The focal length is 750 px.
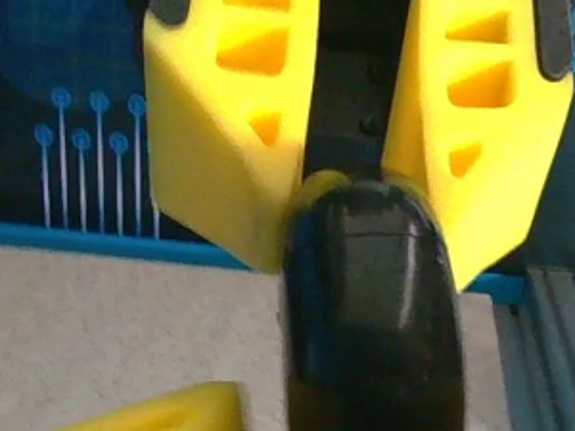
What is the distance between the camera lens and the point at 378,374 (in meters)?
0.078

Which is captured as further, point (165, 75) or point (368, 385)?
point (165, 75)

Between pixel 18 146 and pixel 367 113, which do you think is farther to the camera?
pixel 18 146

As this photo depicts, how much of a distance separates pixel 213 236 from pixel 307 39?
0.108 feet

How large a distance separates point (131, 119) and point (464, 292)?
350 mm

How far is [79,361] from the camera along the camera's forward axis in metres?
0.564

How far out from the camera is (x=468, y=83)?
4.53 inches

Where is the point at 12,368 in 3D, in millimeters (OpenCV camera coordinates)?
(-185, 104, 555)

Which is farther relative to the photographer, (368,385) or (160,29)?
(160,29)

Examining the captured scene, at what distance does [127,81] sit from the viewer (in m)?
0.714

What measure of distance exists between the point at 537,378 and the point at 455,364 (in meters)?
0.525

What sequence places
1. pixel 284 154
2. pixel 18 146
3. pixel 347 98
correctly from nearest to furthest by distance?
pixel 284 154
pixel 347 98
pixel 18 146

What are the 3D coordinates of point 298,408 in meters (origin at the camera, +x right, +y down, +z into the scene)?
(0.001, 0.021, 0.084)

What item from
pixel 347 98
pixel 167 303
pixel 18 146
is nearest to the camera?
pixel 347 98

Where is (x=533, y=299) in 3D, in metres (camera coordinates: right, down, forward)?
(0.221, 0.077, 0.654)

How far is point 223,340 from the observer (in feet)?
1.937

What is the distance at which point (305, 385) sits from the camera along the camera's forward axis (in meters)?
0.081

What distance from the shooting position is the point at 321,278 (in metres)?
0.083

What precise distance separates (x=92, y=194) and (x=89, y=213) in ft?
0.069

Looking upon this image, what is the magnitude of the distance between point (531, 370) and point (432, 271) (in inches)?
21.16

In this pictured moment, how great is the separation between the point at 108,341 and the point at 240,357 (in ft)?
0.324

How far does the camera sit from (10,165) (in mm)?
772

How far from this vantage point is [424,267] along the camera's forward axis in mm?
82
